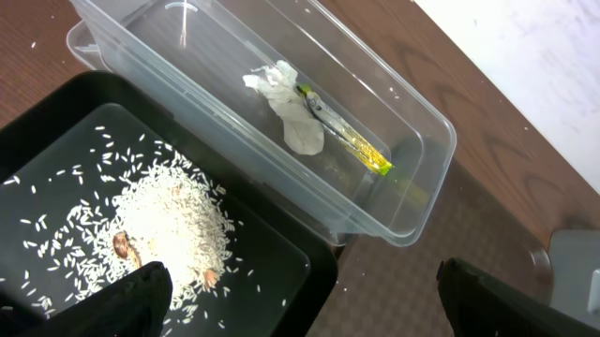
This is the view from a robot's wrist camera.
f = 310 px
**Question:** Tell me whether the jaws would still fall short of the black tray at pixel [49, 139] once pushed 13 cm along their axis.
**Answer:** Yes

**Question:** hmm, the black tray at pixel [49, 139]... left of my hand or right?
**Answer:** Left

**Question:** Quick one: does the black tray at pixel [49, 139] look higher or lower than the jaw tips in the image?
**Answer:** Higher

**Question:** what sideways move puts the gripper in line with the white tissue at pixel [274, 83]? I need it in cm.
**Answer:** Left by 2.7 cm

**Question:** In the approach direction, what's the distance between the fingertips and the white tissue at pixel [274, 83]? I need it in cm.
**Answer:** 23.6 cm

